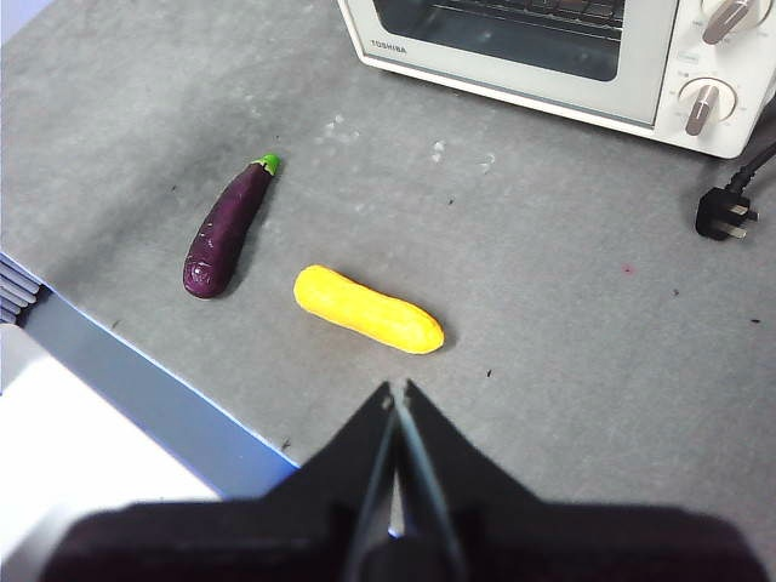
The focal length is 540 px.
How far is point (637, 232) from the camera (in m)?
0.424
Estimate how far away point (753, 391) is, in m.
0.354
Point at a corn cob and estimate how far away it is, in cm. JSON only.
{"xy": [367, 311], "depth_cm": 41.2}
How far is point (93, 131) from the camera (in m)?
0.648
